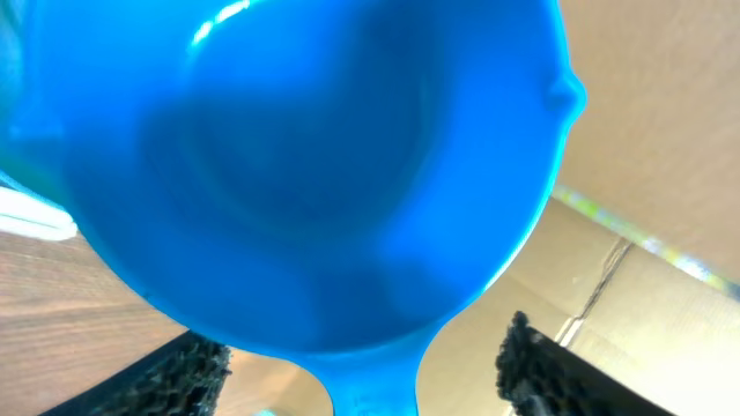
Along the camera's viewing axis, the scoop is 105 millimetres out.
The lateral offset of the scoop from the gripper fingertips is 21 millimetres left.
